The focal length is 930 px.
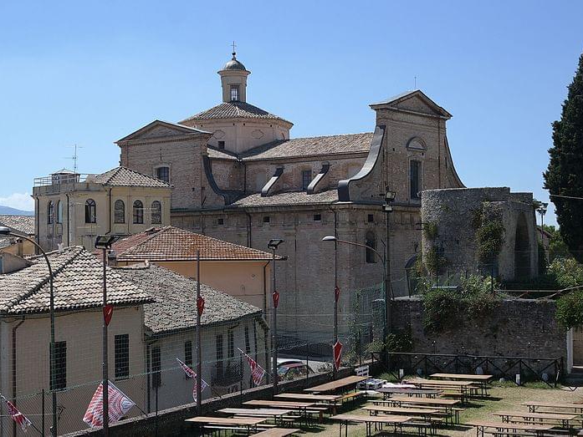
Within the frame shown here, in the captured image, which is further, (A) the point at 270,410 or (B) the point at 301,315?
(B) the point at 301,315

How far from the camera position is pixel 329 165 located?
168ft

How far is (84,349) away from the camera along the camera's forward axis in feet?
79.5

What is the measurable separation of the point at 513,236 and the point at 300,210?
13007 millimetres

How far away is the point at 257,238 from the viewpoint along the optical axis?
50.5 metres

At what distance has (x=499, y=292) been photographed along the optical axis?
3279 cm

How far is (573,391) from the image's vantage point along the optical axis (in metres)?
28.4

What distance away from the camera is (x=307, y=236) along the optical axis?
4823 cm

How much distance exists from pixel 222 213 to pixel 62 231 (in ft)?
29.0

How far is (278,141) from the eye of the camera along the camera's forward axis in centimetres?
5759

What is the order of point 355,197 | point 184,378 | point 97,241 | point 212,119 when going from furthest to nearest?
point 212,119 → point 355,197 → point 184,378 → point 97,241

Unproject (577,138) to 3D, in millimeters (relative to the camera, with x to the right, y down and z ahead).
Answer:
(12869, -3613, 41891)

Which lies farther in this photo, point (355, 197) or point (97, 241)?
point (355, 197)

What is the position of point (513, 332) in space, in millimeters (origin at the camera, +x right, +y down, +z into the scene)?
(7497, 3834, 31351)

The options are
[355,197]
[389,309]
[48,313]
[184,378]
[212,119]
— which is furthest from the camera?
[212,119]

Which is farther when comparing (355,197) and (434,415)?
(355,197)

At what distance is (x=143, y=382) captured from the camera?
25.9 metres

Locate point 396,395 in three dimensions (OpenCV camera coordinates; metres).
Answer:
(3.02, 5.13, 26.85)

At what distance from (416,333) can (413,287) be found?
6.50 m

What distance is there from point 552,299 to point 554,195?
11.6 m

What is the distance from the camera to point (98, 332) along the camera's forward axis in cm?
2458

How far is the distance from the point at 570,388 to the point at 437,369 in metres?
4.92

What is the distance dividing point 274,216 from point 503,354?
20.6 meters
